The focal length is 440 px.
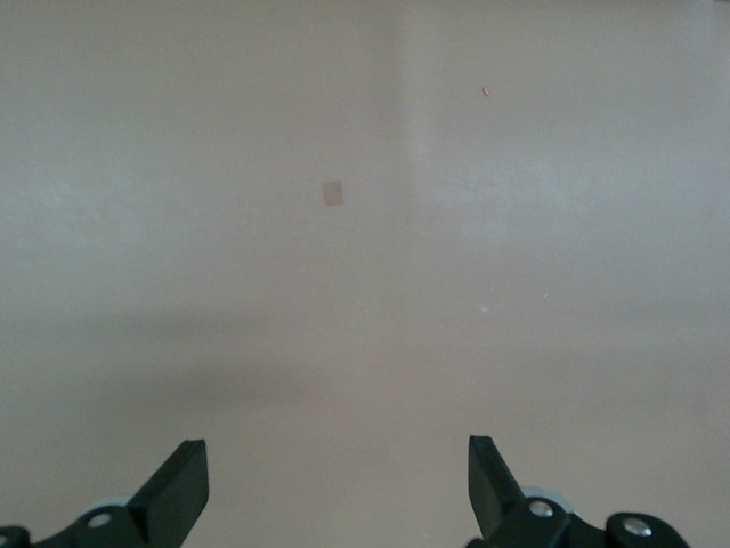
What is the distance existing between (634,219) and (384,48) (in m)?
0.391

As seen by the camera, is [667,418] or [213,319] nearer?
[213,319]

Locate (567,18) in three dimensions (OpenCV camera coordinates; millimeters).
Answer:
(250, -327, 551)

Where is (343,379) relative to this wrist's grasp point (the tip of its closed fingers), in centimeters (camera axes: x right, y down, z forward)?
(-2.2, 6.8, 41.1)

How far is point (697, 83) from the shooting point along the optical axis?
1.861 feet

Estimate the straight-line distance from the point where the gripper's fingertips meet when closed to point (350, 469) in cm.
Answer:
46.3

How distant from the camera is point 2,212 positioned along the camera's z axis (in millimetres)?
538

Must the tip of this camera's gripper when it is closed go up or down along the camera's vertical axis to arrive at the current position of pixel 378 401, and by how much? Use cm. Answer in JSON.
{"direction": "down", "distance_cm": 9.8}

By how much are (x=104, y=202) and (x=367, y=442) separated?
452 millimetres

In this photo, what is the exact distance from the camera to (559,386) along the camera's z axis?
59.0cm

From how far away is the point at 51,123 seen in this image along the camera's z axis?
1.747ft

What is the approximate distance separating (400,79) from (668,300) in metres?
0.459

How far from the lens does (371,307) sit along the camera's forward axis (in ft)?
1.868

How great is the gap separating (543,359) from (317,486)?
345 millimetres

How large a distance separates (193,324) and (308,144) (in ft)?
0.886

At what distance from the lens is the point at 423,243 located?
0.566 metres

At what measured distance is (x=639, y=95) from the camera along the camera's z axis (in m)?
0.564

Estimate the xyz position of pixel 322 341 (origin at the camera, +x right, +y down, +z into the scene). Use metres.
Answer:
(-0.060, 0.081, 0.570)

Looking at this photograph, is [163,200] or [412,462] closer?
[163,200]

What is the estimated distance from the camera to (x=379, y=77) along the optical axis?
547 mm

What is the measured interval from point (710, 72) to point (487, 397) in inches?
20.08

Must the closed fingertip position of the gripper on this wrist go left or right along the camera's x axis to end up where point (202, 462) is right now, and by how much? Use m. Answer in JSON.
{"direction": "left", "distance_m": 0.046}

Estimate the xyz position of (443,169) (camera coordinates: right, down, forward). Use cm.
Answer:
(9.5, -13.9, 56.0)

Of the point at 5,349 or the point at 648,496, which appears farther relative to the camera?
the point at 648,496

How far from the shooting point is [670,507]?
2.007 feet
